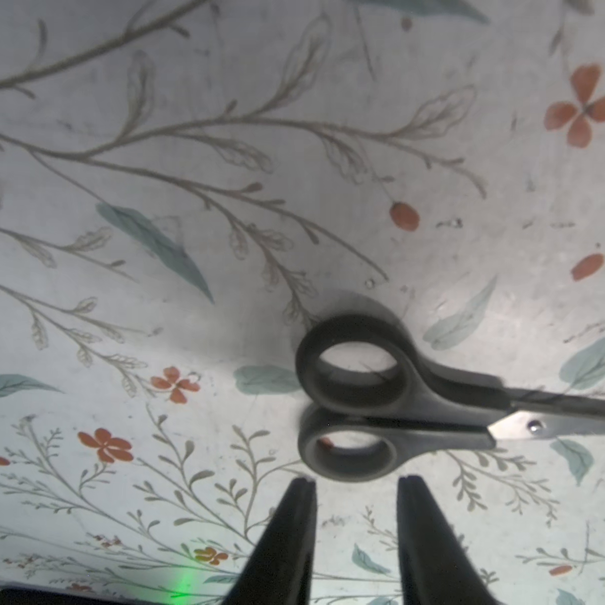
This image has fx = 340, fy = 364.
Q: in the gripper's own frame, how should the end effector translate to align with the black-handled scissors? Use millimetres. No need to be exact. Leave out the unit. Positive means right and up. [21, 11]
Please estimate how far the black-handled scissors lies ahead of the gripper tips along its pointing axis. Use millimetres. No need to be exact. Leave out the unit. 19
